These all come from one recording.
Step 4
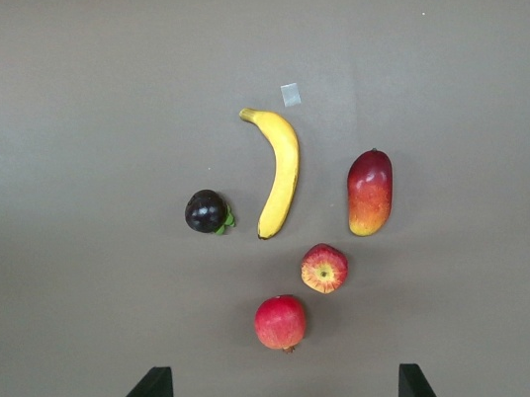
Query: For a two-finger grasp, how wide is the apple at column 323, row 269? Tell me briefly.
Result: Somewhere near 67mm.
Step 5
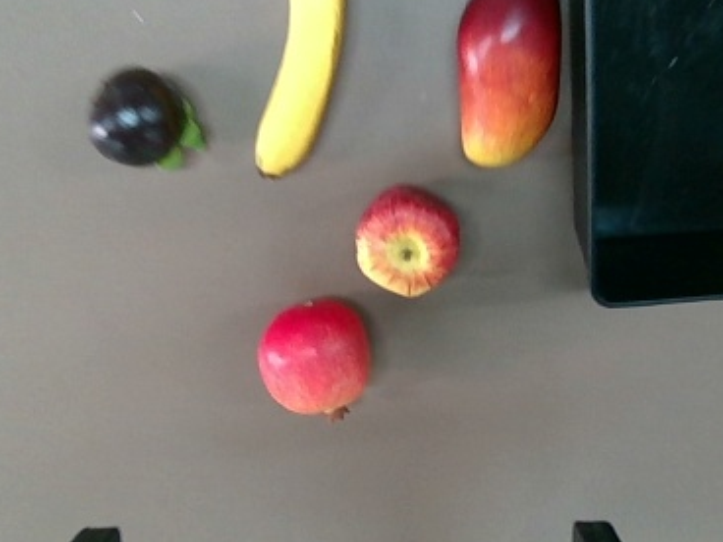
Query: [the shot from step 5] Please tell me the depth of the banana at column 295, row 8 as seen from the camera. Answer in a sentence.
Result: That's 460mm.
